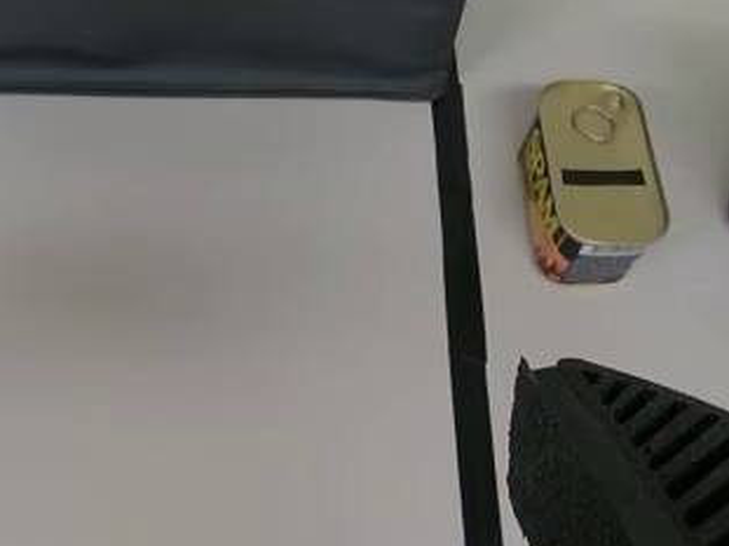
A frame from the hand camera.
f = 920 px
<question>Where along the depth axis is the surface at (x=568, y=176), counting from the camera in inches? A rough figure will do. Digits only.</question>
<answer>19</answer>
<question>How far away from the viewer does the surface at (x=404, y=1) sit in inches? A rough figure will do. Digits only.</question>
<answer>19</answer>
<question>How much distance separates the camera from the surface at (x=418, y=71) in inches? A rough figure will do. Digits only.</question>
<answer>21</answer>
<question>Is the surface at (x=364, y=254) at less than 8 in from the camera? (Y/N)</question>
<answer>N</answer>
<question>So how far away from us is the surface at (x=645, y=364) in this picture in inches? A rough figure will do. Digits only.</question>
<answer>19</answer>
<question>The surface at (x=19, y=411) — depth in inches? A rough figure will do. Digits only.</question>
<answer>17</answer>
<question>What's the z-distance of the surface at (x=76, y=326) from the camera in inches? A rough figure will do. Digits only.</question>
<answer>18</answer>
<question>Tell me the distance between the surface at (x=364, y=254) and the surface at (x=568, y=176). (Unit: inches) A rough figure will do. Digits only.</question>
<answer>4</answer>
